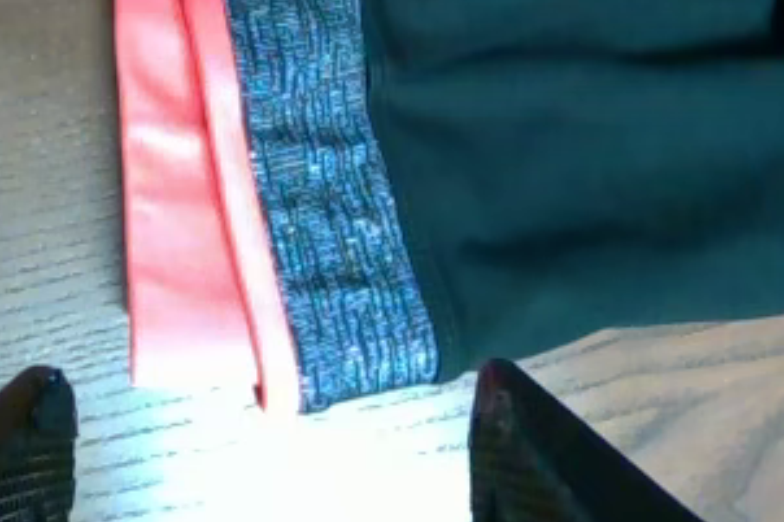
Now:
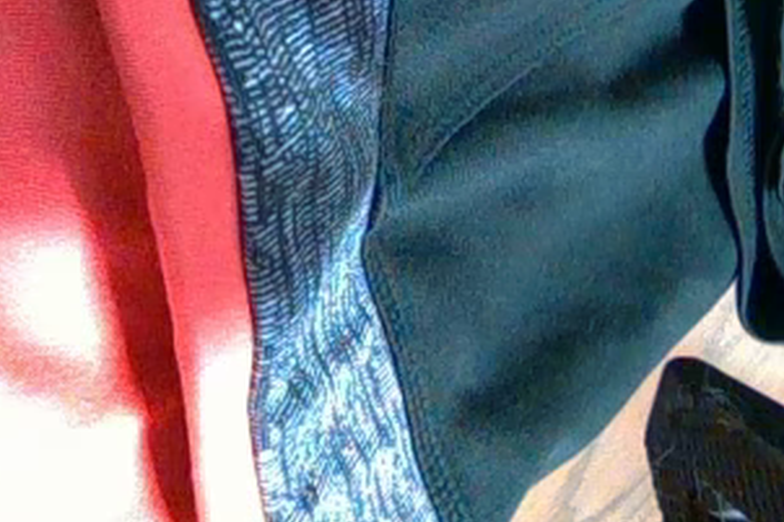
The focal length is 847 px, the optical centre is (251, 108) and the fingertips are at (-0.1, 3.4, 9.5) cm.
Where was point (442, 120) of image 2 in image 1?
[438, 45]
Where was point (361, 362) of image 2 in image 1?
[354, 161]
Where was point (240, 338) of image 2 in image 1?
[232, 79]
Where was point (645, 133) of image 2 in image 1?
[701, 103]
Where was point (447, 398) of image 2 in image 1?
[451, 232]
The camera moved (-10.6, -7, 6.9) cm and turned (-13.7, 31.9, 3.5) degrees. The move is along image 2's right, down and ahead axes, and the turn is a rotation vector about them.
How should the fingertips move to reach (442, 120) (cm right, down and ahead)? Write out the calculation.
In image 1: (438, 45)
Lens distortion: small
Without the rotation = (438, 45) rotated by (13.7, -31.9, -3.5) degrees = (-65, -175)
Shift in x = -65 - 442 = -507 px
Pixels from centre = -65 - 251 = -316 px
Depth = (focal length × move right - pixels from centre × move ahead) / shift = (847 × (-10.6) - (-316) × 6.9) / (-507) = (-8978.2 - (-2180.4)) / (-507) = -6797.8 / (-507) = 13.4 cm
Right of the camera = (x - centre x) × depth / focal length = (442 - 251) × 13.4 / 847 = 3.0 cm
Down from the camera = (y - centre y) × depth / focal length = (120 - 108) × 13.4 / 847 = 0.2 cm
Offset = (right, down, depth) - fingertips = (3.0, 0.2, 13.4) - (-0.1, 3.4, 9.5) = (3.1, -3.2, 3.9) cm
Between the fingers? no
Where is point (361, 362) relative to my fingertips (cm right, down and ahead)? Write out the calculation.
In image 1: (354, 161)
Lens distortion: small
Without the rotation = (354, 161) rotated by (13.7, -31.9, -3.5) degrees = (-151, -45)
Shift in x = -151 - 361 = -512 px
Pixels from centre = -151 - 251 = -402 px
Depth = (focal length × move right - pixels from centre × move ahead) / shift = (847 × (-10.6) - (-402) × 6.9) / (-512) = (-8978.2 - (-2773.8)) / (-512) = -6204.4 / (-512) = 12.1 cm
Right of the camera = (x - centre x) × depth / focal length = (361 - 251) × 12.1 / 847 = 1.6 cm
Down from the camera = (y - centre y) × depth / focal length = (362 - 108) × 12.1 / 847 = 3.6 cm
Offset = (right, down, depth) - fingertips = (1.6, 3.6, 12.1) - (-0.1, 3.4, 9.5) = (1.7, 0.2, 2.6) cm
Between the fingers? no
